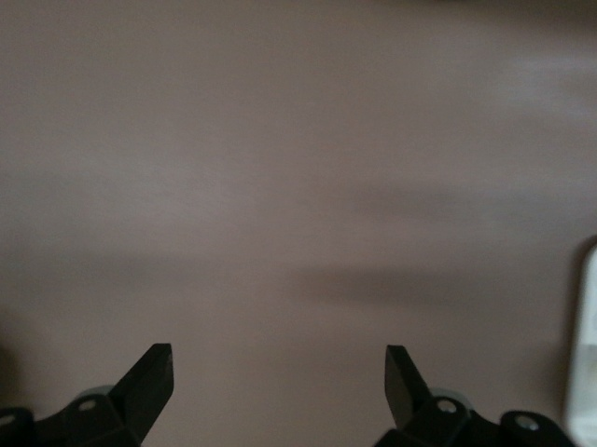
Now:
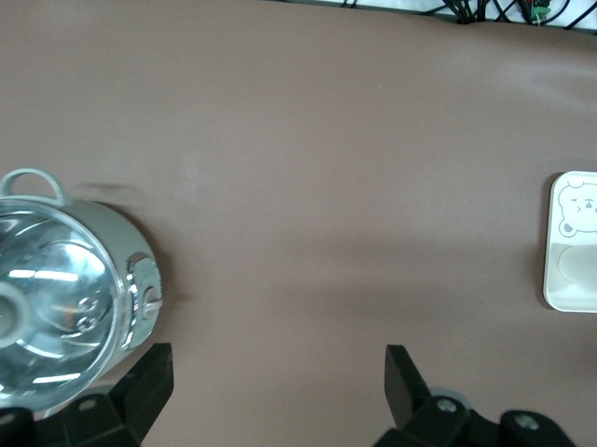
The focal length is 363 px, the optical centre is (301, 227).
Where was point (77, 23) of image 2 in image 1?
out of view
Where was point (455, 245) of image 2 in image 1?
[426, 344]
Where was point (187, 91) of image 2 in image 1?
[20, 117]
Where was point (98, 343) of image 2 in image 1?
out of view
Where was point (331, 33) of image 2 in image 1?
[233, 21]
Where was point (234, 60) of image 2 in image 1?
[87, 69]
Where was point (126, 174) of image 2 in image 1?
out of view
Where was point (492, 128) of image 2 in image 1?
[491, 166]
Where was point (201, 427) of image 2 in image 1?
out of view
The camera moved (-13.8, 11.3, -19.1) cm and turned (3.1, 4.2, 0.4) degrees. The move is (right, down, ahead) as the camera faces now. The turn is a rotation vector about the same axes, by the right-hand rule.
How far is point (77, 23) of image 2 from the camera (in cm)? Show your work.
Match in image 1: out of view, so can't triangulate
Depth by eye ≈ 52.2 cm
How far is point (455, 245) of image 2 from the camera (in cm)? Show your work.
Match in image 1: (426, 344)
Lens distortion: small
Corrected for the turn = (426, 344) rotated by (-3.1, -4.2, -0.4) degrees = (400, 362)
Shift in y = 362 - 245 = 117 px
Pixels from centre = 362 - 227 = 135 px
Depth = (focal length * move down - pixels from centre * move ahead) / shift = (363 * 11.3 - 135 * (-19.1)) / 117 = (4101.9 - (-2578.5)) / 117 = 6680.4 / 117 = 57.1 cm
